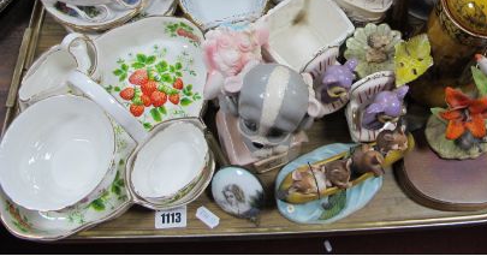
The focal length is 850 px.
<question>How long is the floral saucer at [116, 12] please? Answer in a sentence.</question>
<answer>The estimate for the length of the floral saucer at [116, 12] is 0.139m.</answer>
<question>Which sits further from the lens, the amber glazed coffee pot or the floral saucer at [116, 12]? Answer in a sentence.</question>
<answer>As for the floral saucer at [116, 12] and the amber glazed coffee pot, the farther away is the floral saucer.</answer>
<question>Tell which is farther away: the strawberry decorated plate or the flower posy figurine at [470, 115]. Answer in a sentence.</question>
<answer>Between the strawberry decorated plate and the flower posy figurine at [470, 115], the more distant from the lens is the strawberry decorated plate.</answer>
